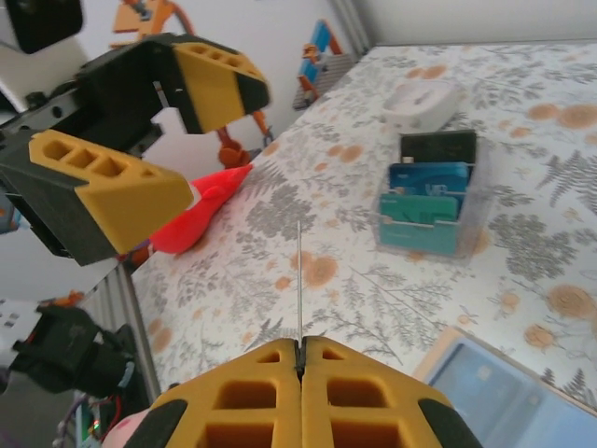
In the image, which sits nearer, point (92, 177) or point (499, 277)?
point (92, 177)

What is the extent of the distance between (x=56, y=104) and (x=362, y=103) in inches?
22.44

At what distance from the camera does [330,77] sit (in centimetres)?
87.9

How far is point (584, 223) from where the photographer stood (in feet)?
1.076

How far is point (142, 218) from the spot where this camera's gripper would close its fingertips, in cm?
9.5

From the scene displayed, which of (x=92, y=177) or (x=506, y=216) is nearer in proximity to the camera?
(x=92, y=177)

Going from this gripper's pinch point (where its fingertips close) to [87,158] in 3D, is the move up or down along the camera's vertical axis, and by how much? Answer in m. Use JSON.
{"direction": "up", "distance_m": 0.061}

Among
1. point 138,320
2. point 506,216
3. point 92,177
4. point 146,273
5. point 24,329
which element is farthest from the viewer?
point 146,273

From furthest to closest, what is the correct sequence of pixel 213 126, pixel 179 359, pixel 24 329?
pixel 179 359 > pixel 24 329 > pixel 213 126

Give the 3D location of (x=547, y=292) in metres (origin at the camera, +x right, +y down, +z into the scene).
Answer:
(0.210, 0.059, 0.309)

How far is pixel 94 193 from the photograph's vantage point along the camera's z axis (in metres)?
0.138

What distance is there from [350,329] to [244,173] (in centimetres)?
38.6

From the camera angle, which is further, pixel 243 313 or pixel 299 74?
pixel 299 74

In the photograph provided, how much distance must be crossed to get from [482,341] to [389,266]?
0.412ft

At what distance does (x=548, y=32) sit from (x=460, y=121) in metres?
0.230

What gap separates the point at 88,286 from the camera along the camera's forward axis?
0.766m

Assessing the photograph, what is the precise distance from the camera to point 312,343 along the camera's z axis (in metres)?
0.086

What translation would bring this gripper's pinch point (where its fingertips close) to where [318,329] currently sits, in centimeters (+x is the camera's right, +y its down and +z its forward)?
(2.1, 8.4, 31.5)

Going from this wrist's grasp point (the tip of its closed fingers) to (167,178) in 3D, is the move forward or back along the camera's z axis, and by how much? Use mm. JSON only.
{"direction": "forward", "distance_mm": 56}

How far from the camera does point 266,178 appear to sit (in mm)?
685

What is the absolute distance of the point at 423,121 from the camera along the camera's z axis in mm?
490

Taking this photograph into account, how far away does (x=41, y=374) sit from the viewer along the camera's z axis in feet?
1.377

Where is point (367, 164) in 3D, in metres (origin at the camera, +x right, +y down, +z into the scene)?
(0.101, -0.088, 0.552)

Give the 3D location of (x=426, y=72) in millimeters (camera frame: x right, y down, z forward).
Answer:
(219, -259, 628)

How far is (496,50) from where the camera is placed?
562 millimetres

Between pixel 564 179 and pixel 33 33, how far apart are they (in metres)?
0.437

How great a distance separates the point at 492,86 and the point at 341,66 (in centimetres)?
44.6
